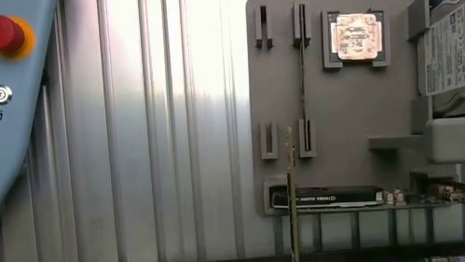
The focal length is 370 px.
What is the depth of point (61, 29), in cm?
35.6
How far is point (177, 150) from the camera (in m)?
0.367
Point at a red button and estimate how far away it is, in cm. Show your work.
Position in the image: (4, 34)
Edge pixels: (4, 16), (4, 52)
Size in the image = 52 - 16 = 36 px
Actual size ≈ 2.9 cm
Depth = focal length × actual size / size in the image = 370 × 2.9 / 36 = 29.8 cm
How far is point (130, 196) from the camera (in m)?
0.366
